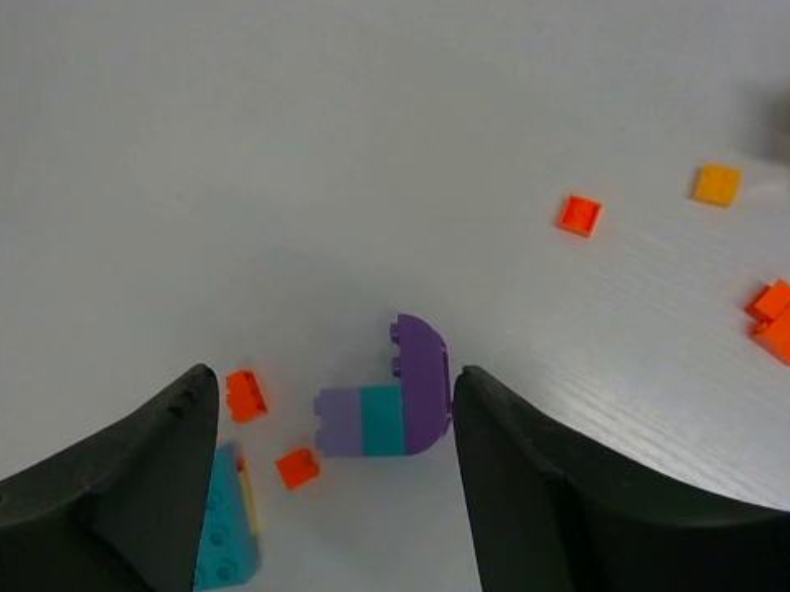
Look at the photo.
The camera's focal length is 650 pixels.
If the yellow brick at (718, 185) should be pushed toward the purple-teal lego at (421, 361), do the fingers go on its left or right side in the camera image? right
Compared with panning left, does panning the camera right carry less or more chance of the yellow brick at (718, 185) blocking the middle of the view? more
